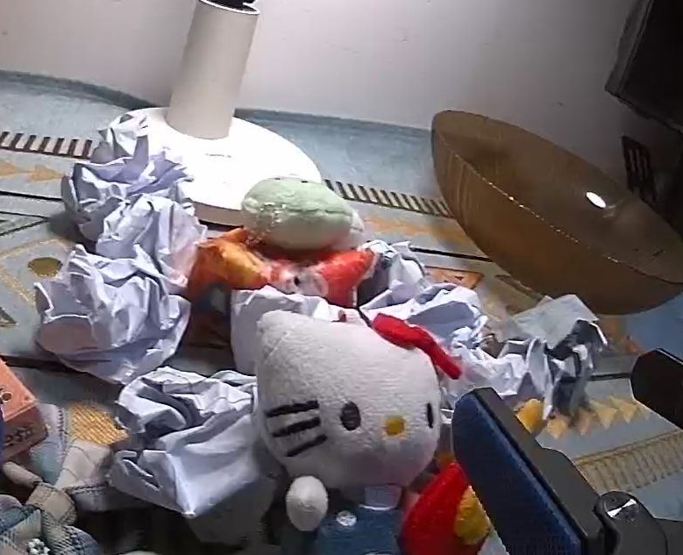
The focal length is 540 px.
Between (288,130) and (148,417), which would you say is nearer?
(148,417)

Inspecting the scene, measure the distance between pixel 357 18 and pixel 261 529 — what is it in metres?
0.423

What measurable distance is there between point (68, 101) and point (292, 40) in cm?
20.0

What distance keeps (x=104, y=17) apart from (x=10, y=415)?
0.358m

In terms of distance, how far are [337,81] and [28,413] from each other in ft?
1.343

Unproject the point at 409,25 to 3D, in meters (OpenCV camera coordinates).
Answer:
(0.071, -0.229, 0.459)

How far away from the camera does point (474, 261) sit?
0.413m

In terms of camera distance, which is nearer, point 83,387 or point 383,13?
point 83,387

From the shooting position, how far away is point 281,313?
0.150 m

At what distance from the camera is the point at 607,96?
579mm

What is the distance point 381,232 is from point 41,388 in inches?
10.61

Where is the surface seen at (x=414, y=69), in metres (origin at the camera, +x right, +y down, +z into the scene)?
(0.076, -0.196, 0.489)

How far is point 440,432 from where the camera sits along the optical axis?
156 millimetres

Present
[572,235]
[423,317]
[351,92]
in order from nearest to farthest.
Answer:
[423,317], [351,92], [572,235]

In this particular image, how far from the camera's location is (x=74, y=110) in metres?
0.379

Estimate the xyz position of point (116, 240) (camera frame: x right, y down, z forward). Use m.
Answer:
(-0.093, -0.015, 0.210)

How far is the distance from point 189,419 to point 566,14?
558mm

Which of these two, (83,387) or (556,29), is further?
(556,29)

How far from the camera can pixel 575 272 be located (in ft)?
1.094

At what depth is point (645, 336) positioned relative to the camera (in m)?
0.428

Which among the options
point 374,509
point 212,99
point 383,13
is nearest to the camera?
point 374,509

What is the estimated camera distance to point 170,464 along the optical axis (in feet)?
0.453

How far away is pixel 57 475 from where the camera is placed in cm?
14.3
